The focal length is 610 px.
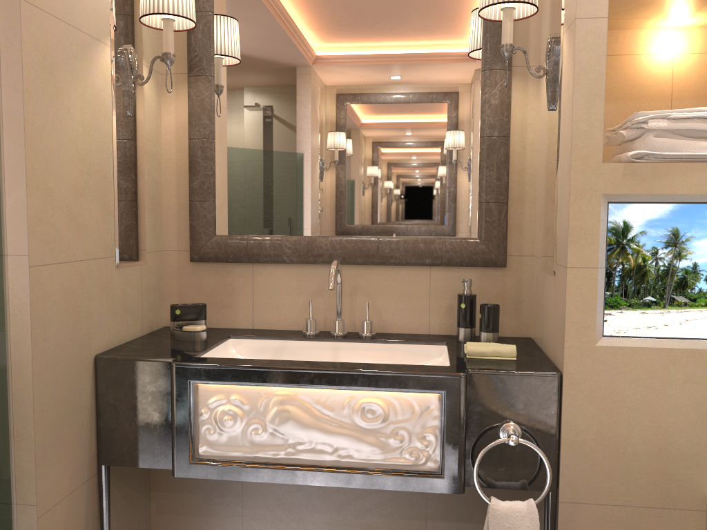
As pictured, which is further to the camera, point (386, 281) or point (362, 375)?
point (386, 281)

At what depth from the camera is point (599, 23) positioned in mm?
1560

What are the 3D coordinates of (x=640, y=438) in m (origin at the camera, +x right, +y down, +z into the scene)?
(0.76, 0.46, 1.63)

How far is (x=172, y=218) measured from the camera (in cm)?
225

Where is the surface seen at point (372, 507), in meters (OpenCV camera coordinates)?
(0.06, 0.83, 2.09)

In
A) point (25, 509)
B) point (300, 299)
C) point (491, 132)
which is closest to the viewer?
point (25, 509)

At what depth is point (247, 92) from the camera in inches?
85.1

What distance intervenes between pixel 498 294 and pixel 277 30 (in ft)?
3.93

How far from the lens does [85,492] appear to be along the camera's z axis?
177 centimetres

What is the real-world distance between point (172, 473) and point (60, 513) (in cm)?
30

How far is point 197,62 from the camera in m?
2.15

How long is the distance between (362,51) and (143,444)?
1448mm

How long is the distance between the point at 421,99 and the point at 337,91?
0.95ft

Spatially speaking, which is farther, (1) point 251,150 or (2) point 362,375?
(1) point 251,150

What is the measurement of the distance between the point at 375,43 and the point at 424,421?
1266 millimetres

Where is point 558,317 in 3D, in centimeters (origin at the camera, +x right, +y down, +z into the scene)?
(57, 15, 171)

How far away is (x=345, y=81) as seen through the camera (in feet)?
6.95

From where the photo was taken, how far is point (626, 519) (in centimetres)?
165

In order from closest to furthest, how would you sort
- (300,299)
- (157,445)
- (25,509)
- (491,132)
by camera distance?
(25,509), (157,445), (491,132), (300,299)

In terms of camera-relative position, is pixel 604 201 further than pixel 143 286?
No

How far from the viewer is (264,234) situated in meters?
2.19

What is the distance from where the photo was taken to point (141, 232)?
81.5 inches

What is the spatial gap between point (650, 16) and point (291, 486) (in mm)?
1875
